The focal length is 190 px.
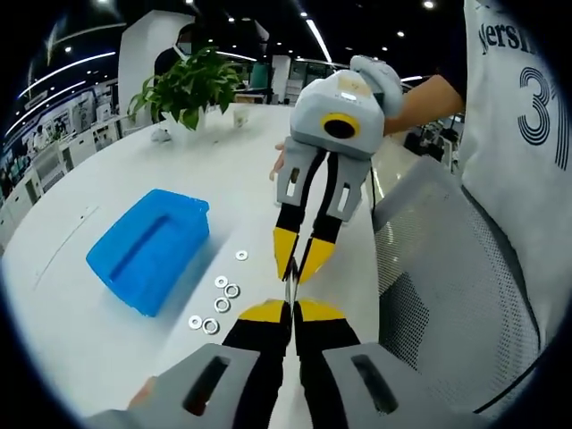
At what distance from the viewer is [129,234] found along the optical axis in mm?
203

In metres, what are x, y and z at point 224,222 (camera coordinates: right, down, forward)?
(-0.103, 0.011, 0.290)

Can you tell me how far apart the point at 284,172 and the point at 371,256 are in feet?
0.631

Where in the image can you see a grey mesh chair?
(429, 296)

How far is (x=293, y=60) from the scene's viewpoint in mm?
4480

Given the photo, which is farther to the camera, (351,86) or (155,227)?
(155,227)

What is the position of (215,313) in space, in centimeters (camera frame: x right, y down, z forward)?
(-8.0, 10.7, 17.5)

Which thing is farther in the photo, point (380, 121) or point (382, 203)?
point (382, 203)

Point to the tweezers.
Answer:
(288, 290)

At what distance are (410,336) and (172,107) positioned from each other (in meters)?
0.728

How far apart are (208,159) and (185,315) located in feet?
1.358

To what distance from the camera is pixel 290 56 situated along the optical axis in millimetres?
4387

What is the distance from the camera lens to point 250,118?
3.025ft

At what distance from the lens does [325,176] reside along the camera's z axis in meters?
0.453

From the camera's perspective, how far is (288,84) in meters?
5.005

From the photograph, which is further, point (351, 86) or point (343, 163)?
point (343, 163)

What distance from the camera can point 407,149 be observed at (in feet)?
14.318

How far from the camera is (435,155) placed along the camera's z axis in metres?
3.744

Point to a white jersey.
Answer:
[523, 134]

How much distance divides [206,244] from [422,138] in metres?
5.656
